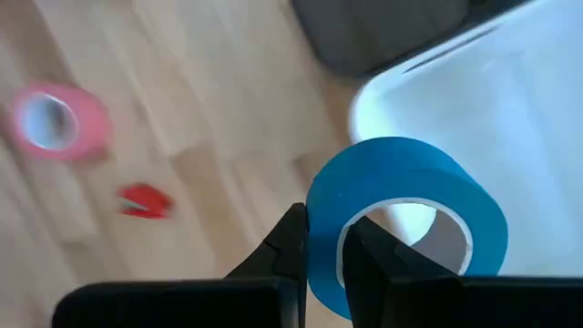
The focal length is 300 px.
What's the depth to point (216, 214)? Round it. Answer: 25 cm
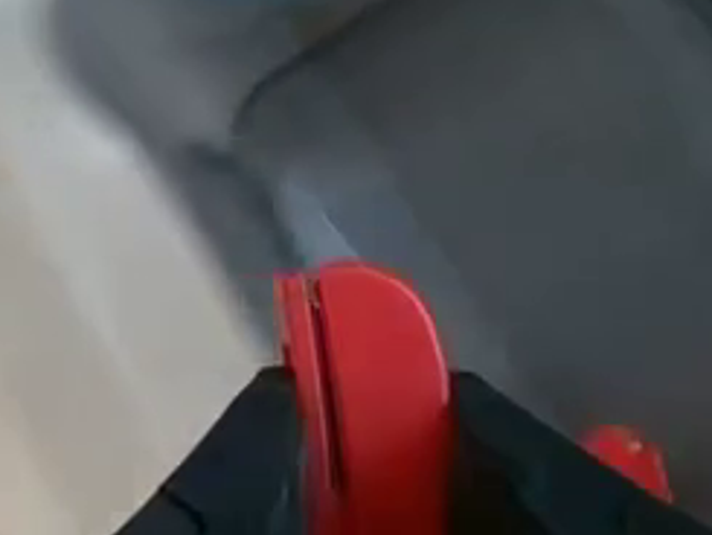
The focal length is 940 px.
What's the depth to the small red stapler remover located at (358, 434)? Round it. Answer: 9 cm
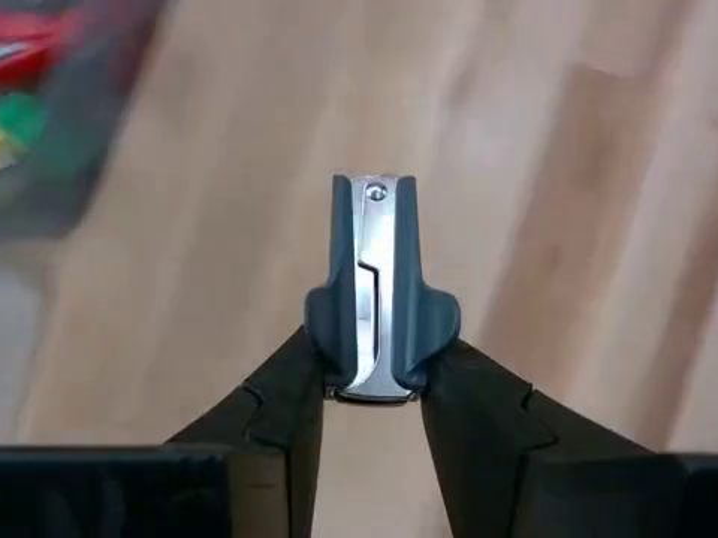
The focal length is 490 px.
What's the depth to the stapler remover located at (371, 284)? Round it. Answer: 9 cm
